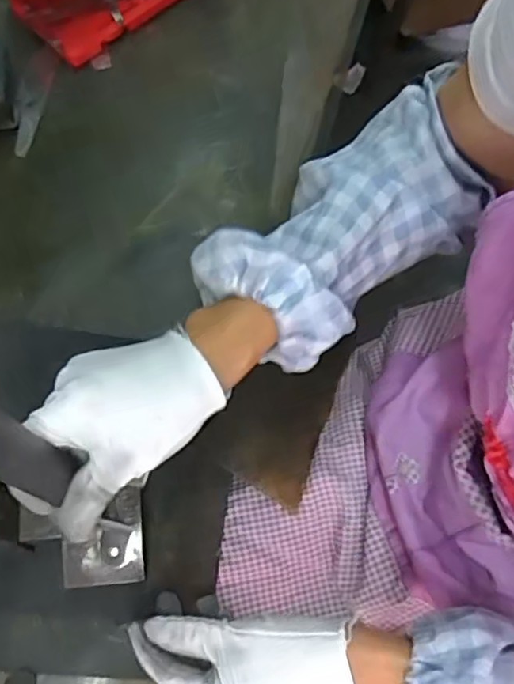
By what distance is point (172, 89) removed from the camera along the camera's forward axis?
0.601 m

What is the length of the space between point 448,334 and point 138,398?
30.3cm

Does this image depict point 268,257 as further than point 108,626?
No

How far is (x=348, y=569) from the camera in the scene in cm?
48.7

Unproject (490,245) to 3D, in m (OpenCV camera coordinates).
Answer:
(0.116, -0.048, 0.325)

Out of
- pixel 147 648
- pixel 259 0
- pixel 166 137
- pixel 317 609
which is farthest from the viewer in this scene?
pixel 259 0

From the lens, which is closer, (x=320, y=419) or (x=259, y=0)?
(x=320, y=419)

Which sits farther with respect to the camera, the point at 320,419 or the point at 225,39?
the point at 225,39

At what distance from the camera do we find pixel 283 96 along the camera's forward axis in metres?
0.603

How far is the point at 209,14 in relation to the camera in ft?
2.077

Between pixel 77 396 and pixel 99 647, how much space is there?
20.1 cm

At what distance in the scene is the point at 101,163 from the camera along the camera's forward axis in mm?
551

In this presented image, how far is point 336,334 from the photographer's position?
0.358 m

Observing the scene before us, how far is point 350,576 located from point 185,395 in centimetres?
25.3

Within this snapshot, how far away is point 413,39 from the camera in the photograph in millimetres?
1588

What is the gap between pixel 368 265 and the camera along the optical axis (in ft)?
1.282

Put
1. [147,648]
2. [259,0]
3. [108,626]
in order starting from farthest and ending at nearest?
[259,0] → [108,626] → [147,648]

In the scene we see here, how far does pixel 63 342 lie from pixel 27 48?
0.309 m

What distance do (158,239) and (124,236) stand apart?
2.8 cm

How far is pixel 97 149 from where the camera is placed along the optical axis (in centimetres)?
56.2

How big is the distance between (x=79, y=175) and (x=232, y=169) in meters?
0.137

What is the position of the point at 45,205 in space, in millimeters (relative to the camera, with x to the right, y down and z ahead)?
(-187, -119, 526)

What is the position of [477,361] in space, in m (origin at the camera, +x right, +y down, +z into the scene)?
(0.121, 0.012, 0.357)
